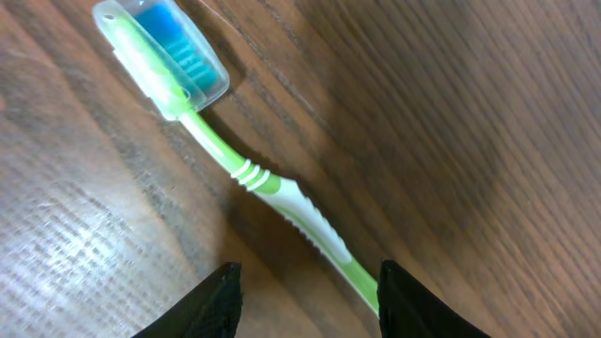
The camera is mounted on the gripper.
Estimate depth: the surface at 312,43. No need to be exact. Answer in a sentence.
The depth is 11 centimeters.
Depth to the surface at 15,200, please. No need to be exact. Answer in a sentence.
It's 9 centimeters away.
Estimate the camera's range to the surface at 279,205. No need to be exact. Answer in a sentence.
It's roughly 11 centimeters from the lens.
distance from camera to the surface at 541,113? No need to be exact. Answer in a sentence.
It's 14 centimeters away.
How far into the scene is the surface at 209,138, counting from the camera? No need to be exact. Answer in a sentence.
Its depth is about 10 centimeters.
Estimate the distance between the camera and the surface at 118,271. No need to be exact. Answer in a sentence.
It's roughly 10 centimeters from the lens.
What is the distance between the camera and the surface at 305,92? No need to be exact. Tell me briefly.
Around 11 centimeters.
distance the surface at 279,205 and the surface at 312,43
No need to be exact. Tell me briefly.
Looks like 6 centimeters.
